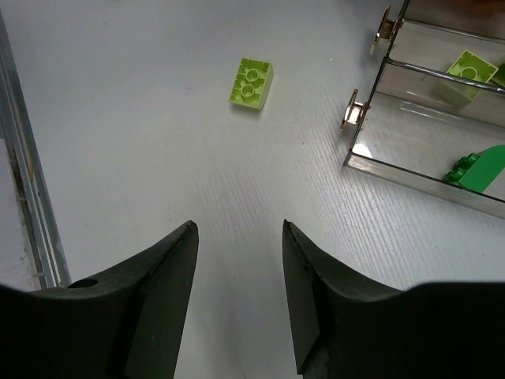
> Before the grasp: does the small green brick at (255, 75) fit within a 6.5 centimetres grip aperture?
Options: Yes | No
Yes
